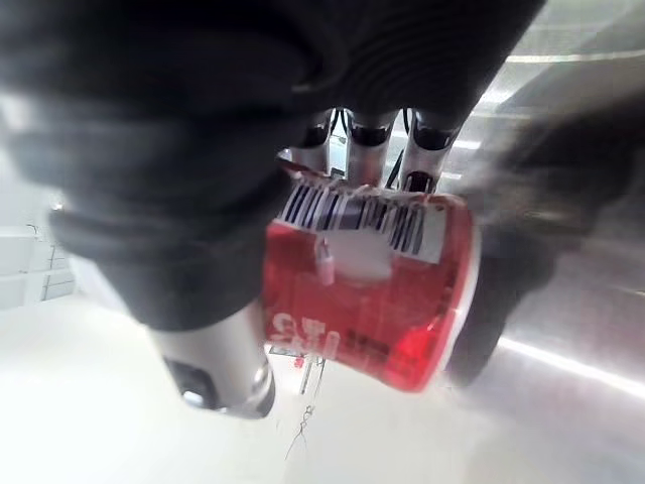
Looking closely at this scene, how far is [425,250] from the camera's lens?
0.11 meters

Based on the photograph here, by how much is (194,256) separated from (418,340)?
0.08 metres

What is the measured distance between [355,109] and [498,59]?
0.115ft

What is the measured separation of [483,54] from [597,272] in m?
0.19

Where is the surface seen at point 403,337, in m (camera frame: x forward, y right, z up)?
(0.105, 0.031, -0.029)

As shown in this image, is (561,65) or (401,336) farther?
(561,65)

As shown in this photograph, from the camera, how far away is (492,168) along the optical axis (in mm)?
228

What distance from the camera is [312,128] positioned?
0.13 m

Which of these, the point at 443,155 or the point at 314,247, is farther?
the point at 443,155

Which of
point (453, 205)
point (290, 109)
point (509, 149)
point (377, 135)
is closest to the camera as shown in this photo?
point (290, 109)

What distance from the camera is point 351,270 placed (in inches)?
4.30

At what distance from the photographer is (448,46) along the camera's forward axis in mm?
64

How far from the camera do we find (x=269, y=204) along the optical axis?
6.4cm

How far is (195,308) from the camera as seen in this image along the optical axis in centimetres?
6.8

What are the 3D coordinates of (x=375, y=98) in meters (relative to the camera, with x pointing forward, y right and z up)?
(0.080, 0.016, 0.041)

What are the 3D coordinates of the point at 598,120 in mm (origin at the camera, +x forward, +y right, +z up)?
(176, 167, 78)

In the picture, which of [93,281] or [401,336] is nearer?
[93,281]

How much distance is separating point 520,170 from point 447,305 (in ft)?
0.55

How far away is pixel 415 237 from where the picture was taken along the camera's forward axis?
110 millimetres

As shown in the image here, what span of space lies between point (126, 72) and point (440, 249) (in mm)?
98

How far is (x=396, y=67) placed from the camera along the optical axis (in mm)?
69

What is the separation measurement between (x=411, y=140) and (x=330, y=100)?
77 millimetres

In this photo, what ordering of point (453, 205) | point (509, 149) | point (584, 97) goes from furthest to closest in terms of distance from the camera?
point (509, 149) > point (584, 97) > point (453, 205)
